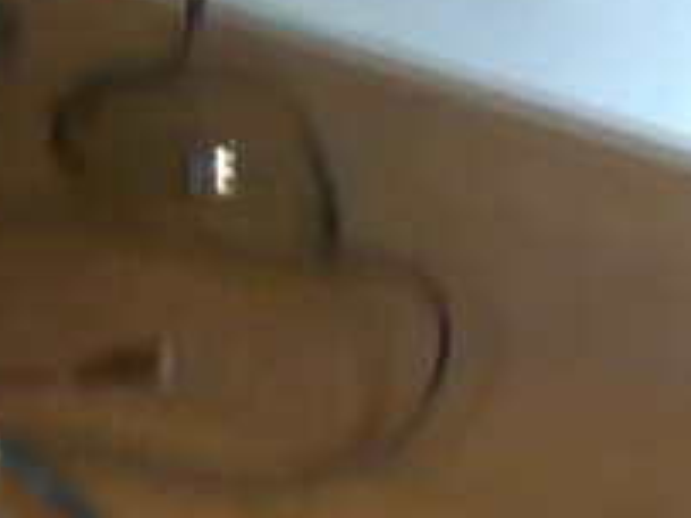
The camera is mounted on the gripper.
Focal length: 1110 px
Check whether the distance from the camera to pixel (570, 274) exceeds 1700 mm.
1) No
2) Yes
1
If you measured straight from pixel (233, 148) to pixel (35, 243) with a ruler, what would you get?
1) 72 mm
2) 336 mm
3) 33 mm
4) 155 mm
4
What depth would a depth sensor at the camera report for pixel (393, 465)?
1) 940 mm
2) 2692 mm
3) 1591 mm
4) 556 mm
4
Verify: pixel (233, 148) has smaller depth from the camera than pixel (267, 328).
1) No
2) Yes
1
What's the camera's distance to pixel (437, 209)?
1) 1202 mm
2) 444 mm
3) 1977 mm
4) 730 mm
4
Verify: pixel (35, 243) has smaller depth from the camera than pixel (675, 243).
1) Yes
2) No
1
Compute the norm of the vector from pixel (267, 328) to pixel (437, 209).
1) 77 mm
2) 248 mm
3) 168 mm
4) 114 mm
3
